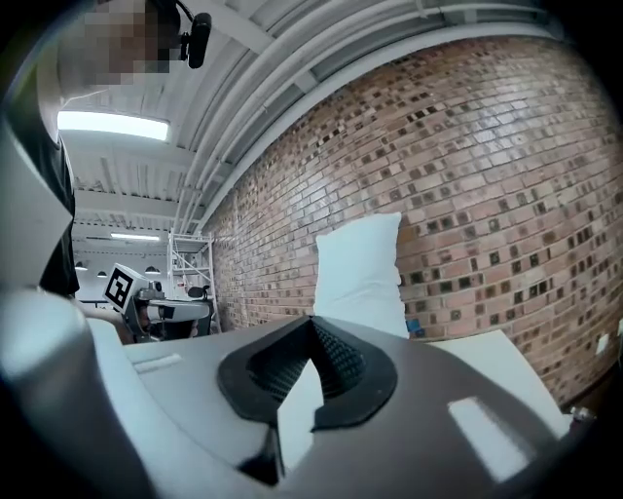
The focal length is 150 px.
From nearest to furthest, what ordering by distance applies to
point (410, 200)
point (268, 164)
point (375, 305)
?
1. point (375, 305)
2. point (410, 200)
3. point (268, 164)

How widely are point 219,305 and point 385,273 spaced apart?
221.0 centimetres

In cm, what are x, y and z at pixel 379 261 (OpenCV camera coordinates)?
(21.3, 5.0, 44.7)

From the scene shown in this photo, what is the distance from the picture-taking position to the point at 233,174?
5.490ft

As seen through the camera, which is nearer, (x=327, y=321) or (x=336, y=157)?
(x=327, y=321)

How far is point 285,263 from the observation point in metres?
0.98

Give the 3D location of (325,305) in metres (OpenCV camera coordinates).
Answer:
(0.046, 0.213, 0.504)

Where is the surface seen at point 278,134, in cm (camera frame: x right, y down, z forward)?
(-30.5, -101.3, 112.6)

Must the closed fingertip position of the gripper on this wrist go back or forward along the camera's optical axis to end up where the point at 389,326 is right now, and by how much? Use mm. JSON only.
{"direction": "forward", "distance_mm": 276}

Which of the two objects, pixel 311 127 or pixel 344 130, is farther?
pixel 311 127

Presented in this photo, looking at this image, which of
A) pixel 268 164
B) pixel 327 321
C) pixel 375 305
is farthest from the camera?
pixel 268 164

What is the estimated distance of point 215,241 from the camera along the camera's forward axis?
1931 mm

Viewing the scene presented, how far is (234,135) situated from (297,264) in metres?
1.54

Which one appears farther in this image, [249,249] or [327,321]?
[249,249]

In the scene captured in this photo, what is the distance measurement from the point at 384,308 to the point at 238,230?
1498mm

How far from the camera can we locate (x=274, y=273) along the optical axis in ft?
3.43

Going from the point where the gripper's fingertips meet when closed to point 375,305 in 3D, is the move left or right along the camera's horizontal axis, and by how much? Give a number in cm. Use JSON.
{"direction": "right", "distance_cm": 19.8}

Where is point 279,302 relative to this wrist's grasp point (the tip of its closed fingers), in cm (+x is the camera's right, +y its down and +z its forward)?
(-22.9, 35.3, 90.0)

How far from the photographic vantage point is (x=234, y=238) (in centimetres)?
150.5

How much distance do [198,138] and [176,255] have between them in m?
1.54

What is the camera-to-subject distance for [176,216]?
7.153 ft

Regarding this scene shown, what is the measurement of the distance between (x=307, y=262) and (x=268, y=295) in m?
0.48

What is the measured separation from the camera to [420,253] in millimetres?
516

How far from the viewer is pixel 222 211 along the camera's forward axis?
1.81 m

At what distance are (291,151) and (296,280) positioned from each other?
0.94 m

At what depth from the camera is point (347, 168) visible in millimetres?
729

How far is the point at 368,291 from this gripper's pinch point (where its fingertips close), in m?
0.38
